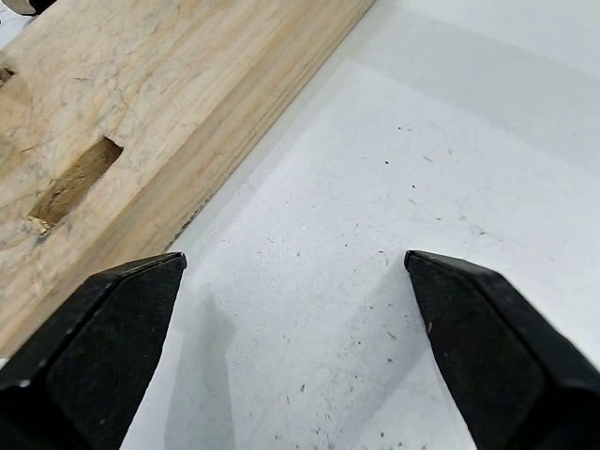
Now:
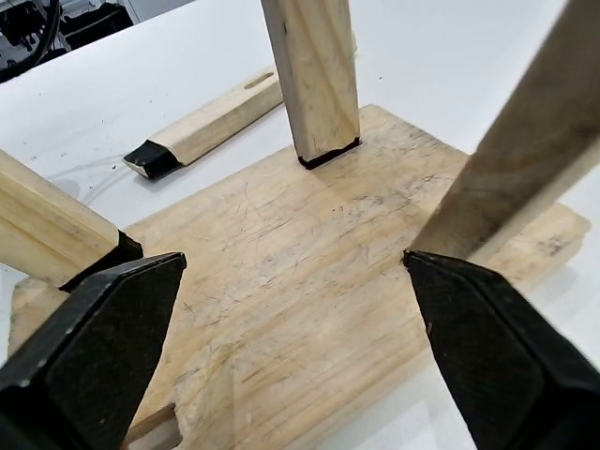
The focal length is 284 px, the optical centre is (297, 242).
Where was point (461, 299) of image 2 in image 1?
on the gripper
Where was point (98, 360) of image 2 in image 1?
on the gripper
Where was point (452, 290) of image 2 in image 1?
on the gripper
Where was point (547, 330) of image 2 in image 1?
on the gripper
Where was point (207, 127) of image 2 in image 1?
out of view
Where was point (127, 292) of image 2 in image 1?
on the gripper
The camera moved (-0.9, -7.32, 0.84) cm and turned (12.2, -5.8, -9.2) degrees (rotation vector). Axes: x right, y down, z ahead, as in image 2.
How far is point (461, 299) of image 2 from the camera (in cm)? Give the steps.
Match in image 1: it moves with the camera, so can't triangulate
Estimated depth ≈ 6.8 cm
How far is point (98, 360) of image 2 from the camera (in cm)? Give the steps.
Match in image 1: it moves with the camera, so can't triangulate
Estimated depth ≈ 5.8 cm
